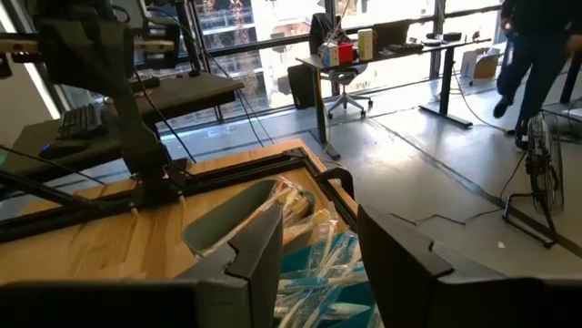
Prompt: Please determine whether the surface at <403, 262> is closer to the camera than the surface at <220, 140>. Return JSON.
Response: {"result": true}

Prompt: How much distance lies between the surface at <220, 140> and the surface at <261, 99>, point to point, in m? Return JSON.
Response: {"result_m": 0.9}

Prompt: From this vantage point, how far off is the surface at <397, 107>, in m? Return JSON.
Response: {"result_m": 3.5}

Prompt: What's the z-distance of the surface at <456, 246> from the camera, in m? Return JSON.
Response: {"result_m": 1.6}

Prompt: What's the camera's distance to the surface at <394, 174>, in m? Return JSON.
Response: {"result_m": 2.3}

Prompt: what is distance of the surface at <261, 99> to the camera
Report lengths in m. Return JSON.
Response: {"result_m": 3.8}

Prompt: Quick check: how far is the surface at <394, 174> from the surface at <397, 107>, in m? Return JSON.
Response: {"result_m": 1.5}

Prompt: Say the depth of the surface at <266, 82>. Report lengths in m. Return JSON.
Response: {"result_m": 3.7}

